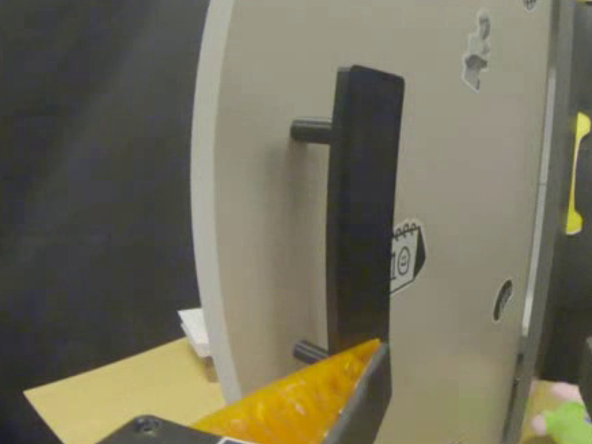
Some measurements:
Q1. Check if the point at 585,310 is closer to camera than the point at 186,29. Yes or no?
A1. Yes

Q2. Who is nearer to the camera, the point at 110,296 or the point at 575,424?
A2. The point at 575,424

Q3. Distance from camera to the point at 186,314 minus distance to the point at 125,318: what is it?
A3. Around -0.32 m

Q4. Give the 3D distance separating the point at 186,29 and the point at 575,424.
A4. Around 1.46 m

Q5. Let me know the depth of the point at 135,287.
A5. Around 1.29 m

